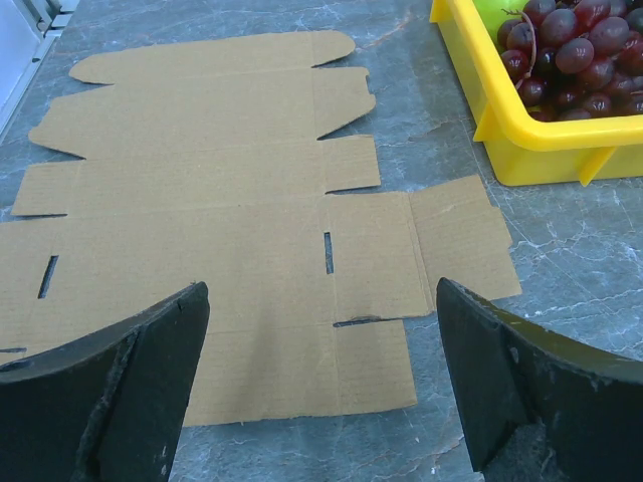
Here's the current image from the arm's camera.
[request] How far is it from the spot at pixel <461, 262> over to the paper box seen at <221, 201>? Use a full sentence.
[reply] The real-world distance between the spot at pixel <461, 262> and the paper box seen at <221, 201> is approximately 0.160 metres.
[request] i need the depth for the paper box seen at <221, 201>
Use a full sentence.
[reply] The picture puts the paper box seen at <221, 201> at a depth of 0.267 metres.
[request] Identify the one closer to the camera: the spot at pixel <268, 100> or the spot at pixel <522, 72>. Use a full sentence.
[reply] In this photo, of the spot at pixel <268, 100> and the spot at pixel <522, 72>, the one closer to the camera is the spot at pixel <522, 72>.
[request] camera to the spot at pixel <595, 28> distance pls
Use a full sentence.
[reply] The distance from the camera to the spot at pixel <595, 28> is 0.239 metres.
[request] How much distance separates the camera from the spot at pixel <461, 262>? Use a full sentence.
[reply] The spot at pixel <461, 262> appears at a camera distance of 0.235 metres.
